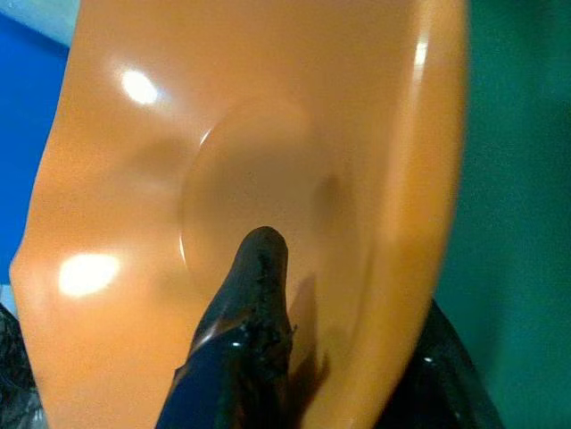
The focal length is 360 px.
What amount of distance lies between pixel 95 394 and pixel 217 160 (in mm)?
121

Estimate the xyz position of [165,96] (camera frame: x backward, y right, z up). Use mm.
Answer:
(-182, -61, 57)

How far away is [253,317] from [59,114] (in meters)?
0.183

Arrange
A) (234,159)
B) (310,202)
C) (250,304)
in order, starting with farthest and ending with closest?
(234,159)
(310,202)
(250,304)

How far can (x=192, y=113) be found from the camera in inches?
7.03

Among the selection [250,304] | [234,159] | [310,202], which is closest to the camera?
[250,304]

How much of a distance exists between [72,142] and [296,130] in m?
0.131

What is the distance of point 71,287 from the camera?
189 millimetres

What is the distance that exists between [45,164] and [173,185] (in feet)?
0.226

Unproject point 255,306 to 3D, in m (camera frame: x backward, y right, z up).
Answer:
(-0.065, -0.006, -0.017)

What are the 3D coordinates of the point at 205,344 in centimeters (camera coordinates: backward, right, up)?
(-6.2, -1.4, -2.3)

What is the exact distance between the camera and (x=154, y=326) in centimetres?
17.8

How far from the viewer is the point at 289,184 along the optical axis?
0.133m

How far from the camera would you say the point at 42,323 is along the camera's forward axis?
18.3 cm

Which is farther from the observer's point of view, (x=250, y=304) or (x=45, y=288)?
(x=45, y=288)

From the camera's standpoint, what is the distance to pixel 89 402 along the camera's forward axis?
6.39 inches

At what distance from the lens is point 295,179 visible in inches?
5.15

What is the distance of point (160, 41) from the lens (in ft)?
0.561

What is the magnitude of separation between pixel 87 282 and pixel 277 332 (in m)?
0.163

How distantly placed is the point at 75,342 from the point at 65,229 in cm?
5.9

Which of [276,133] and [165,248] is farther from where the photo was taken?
[165,248]

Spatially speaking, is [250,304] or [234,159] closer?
[250,304]

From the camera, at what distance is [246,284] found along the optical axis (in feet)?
0.228
